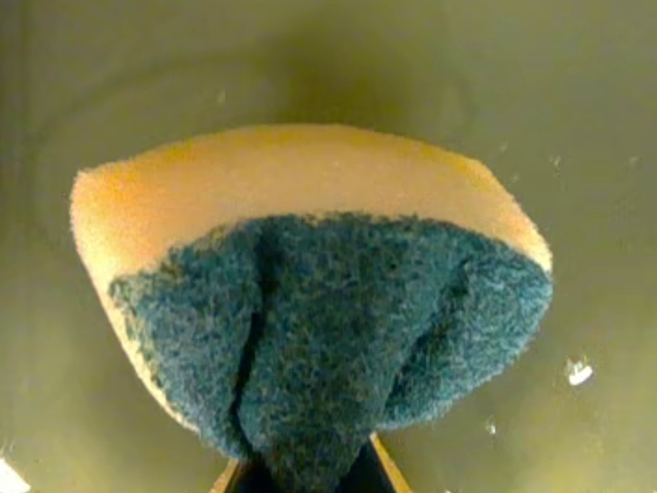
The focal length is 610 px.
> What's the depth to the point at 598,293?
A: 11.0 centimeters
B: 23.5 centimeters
A
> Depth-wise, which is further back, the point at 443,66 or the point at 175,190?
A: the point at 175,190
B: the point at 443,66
B
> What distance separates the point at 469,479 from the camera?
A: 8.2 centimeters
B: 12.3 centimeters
B
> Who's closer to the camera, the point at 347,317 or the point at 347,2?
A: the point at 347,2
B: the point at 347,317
B
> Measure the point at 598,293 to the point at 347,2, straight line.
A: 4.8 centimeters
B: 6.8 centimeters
B
